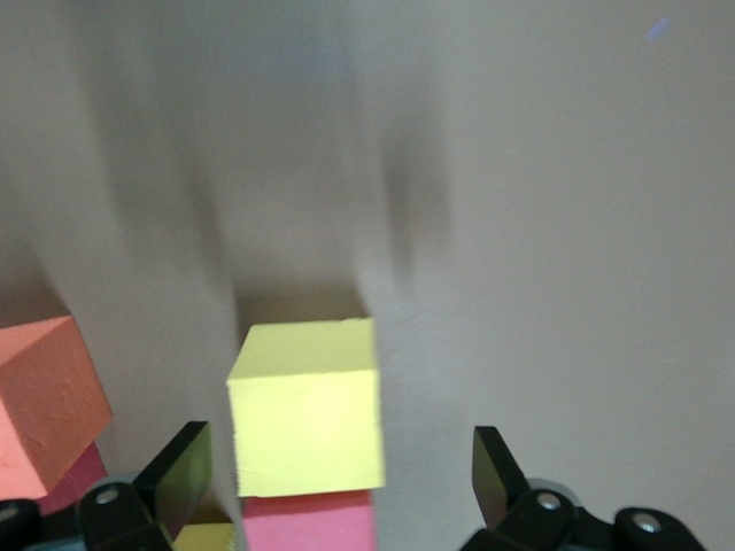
Which one is closer up, the point at x=271, y=131 or the point at x=639, y=456? point at x=271, y=131
How far back from the lens is the point at x=489, y=134, in millimeters? Leave out the unit. 214
how far the point at x=271, y=131 from the point at x=639, y=456
[millimeters] Leave out the unit. 285
Is the point at x=273, y=254 more distant from the camera than 160 millimeters? Yes.
How far away from the viewer does the point at x=105, y=290 sit, in millimeters? Leave out the unit. 225
What's the distance to the point at x=269, y=233 from the camera position, in millimeters? Leave out the unit. 222
How far is the point at x=396, y=426 from me, looking through this camera, in millimeters? Leave out the unit. 257
Measure how far the point at x=105, y=290 and the point at x=269, y=233 are from each other. [millimeters] Leave out the unit. 90
